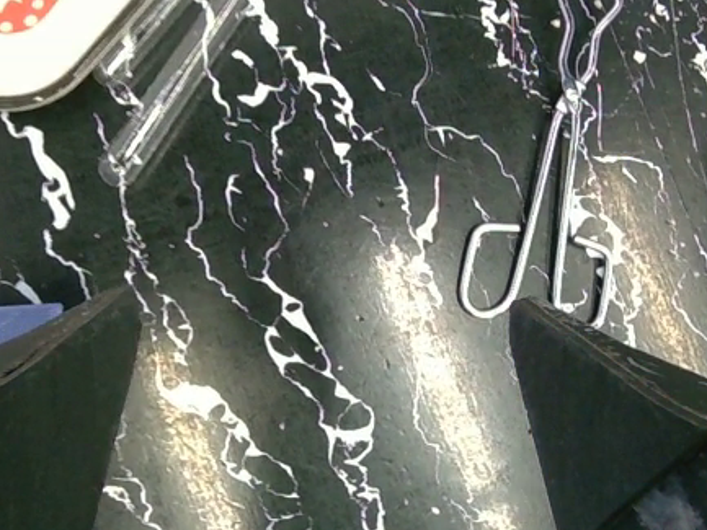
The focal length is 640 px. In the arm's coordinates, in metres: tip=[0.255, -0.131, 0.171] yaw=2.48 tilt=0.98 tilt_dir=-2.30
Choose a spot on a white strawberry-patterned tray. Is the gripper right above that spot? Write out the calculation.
White strawberry-patterned tray: at (8, 5)
Spot straight below the gripper: (296, 303)
Gap right in the image ≈ -0.143 m
Gap up in the image ≈ 0.142 m
Image right, in the arm's axes = (cos(yaw), sin(yaw)) = (cos(2.48), sin(2.48)) = (-0.789, 0.614)
Image up, in the arm's axes = (-sin(yaw), cos(yaw)) = (-0.614, -0.789)
Move = gap right × image right + gap up × image up = -0.143 × (-0.789, 0.614) + 0.142 × (-0.614, -0.789) = (0.026, -0.200) m
New position = tip + move = (0.255, -0.131) + (0.026, -0.200) = (0.281, -0.331) m
Length of the move = √(0.026² + (-0.200)²) = 0.202 m
Lined up (within 0.02 m)? 0.202 ≥ 0.02, so no
